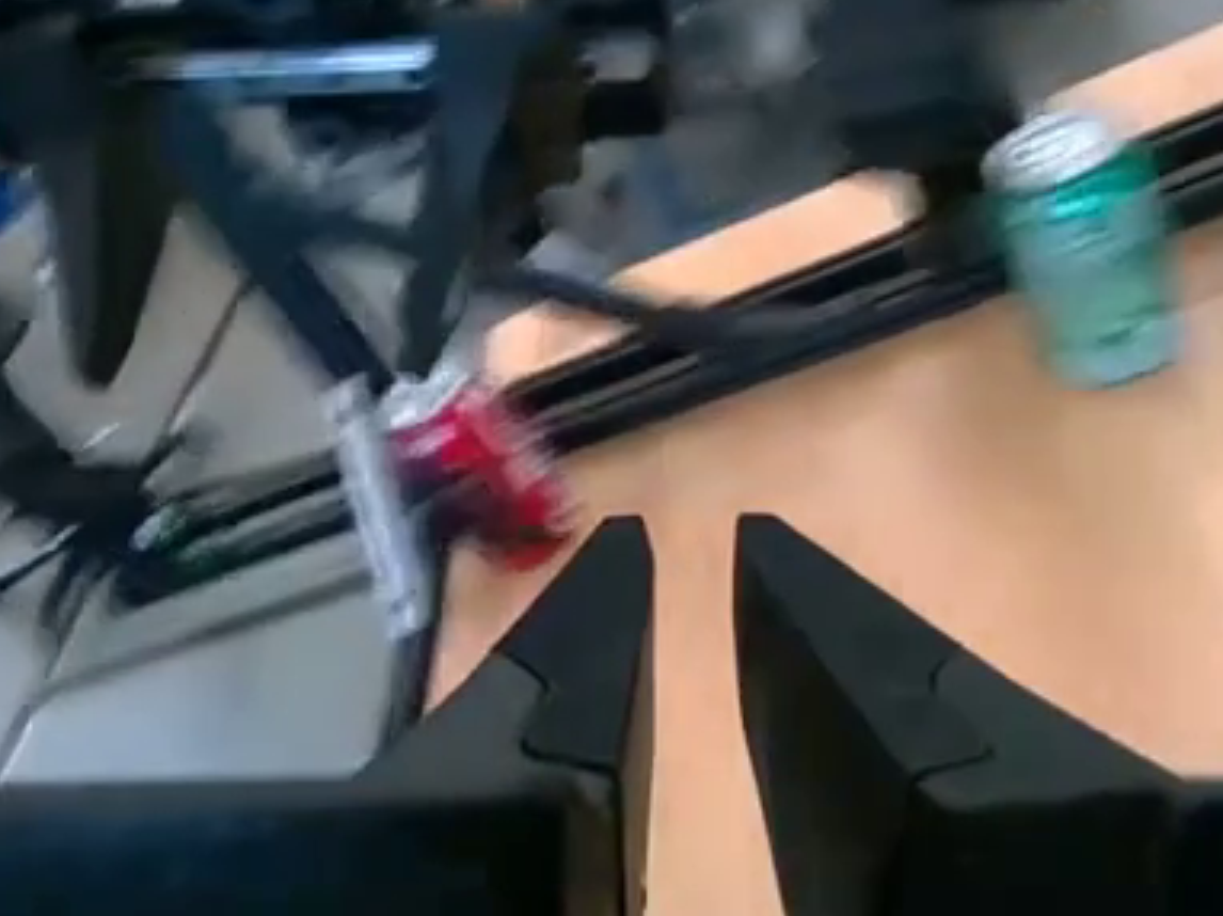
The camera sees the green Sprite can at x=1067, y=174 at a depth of 17.4 in.
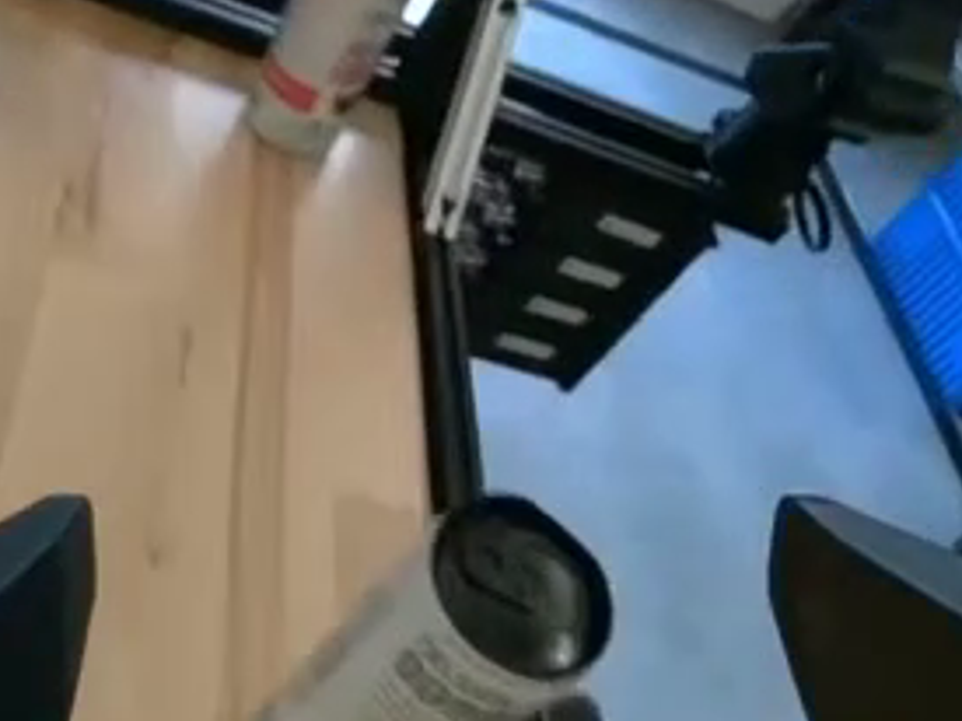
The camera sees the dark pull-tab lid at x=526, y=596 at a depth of 11.6 in.
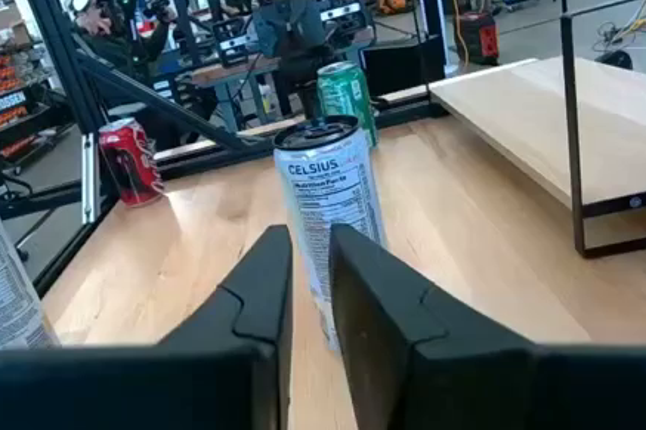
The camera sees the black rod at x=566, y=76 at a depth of 12.5 in.
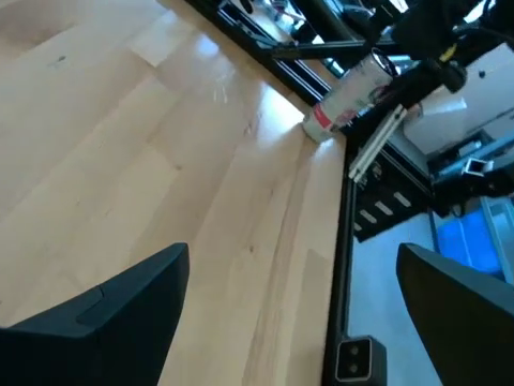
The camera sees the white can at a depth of 20.5 in.
